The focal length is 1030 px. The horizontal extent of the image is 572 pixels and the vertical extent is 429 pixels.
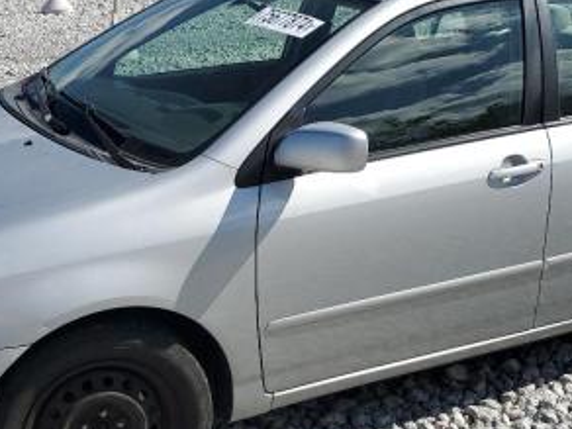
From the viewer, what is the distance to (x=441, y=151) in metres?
3.54

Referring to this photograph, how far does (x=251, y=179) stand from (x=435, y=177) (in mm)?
680

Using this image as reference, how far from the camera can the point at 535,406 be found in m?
4.05

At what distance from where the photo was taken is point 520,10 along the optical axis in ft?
12.5

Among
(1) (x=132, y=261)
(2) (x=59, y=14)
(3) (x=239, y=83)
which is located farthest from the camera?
(2) (x=59, y=14)

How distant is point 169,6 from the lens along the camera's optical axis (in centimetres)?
432

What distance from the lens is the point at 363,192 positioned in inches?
132

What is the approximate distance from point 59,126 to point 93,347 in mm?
998

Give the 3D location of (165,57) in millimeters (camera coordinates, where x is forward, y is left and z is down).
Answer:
(3974, 461, -598)

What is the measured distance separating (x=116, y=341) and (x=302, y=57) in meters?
1.14

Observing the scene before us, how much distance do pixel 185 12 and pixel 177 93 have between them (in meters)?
0.63

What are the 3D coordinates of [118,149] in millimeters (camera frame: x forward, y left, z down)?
(3358, 544, -209)

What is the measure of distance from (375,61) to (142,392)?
1339mm

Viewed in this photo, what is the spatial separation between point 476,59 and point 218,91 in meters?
0.93

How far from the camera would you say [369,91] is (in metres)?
3.46

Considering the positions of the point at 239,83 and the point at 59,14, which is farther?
the point at 59,14

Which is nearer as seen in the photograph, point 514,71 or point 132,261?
point 132,261

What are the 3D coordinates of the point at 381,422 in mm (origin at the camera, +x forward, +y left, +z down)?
(3906, -361, 791)

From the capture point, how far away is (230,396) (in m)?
3.31

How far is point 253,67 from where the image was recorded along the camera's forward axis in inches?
147

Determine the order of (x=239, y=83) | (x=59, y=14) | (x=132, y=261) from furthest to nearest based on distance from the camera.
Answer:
(x=59, y=14) → (x=239, y=83) → (x=132, y=261)

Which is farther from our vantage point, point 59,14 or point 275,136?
point 59,14

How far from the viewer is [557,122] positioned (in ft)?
12.4
